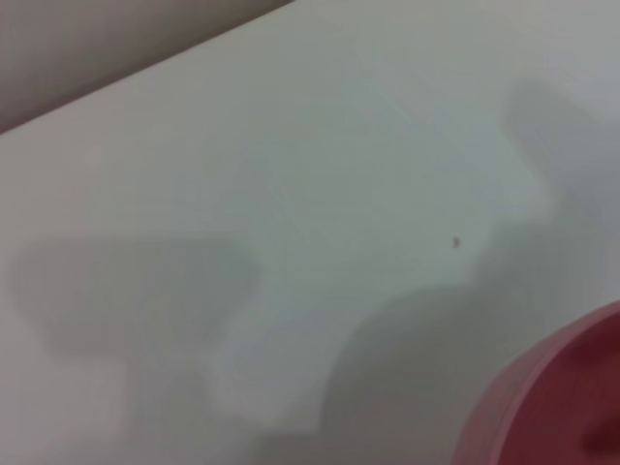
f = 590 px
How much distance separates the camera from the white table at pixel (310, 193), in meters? 0.317 m
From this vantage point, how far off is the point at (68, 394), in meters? 0.267 m
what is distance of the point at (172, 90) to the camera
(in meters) 0.334 m
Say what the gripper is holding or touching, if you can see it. No gripper or grasp clearly visible
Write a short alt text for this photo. Blurry close-up of a pale surface with soft shadows
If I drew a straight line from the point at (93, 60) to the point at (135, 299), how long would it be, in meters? 0.143 m
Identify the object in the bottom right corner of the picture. Part of a rounded, pinkish-red object
